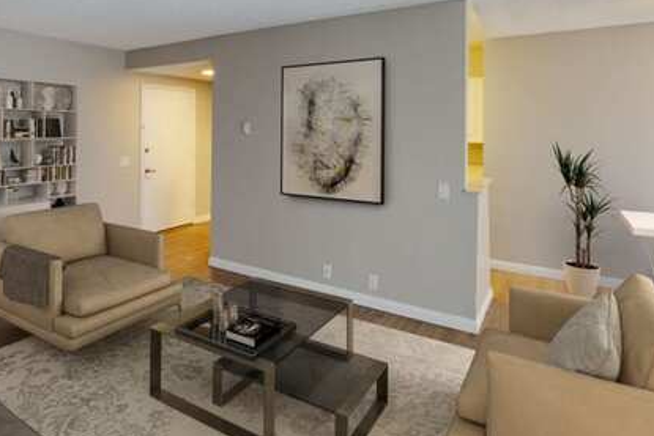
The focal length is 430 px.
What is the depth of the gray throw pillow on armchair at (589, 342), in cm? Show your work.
Endpoints: (607, 291), (606, 380)
True size ≈ 32.4 cm
Size in pixels = √((607 - 606)² + (380 - 291)²) = 89 px
Depth = focal length · true size / size in pixels = 430 · 32.4 / 89 = 156.5 cm
